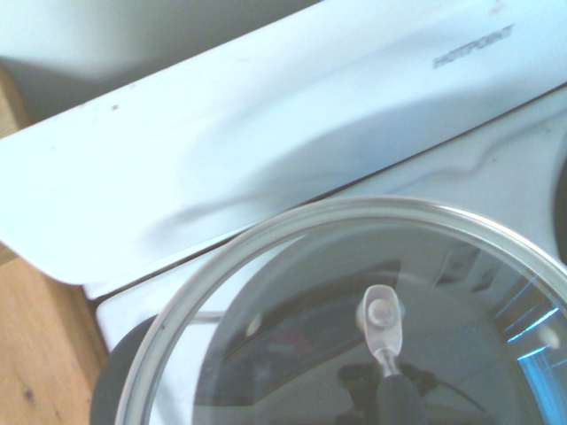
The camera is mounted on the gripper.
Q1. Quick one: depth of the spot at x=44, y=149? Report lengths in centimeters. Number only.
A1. 23.5

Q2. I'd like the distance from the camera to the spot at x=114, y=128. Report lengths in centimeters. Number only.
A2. 23.8

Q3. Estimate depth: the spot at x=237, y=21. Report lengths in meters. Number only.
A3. 0.388

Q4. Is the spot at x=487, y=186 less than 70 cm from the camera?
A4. Yes

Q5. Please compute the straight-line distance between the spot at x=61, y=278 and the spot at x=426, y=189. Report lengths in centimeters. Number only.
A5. 22.9

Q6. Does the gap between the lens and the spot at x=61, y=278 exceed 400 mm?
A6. No

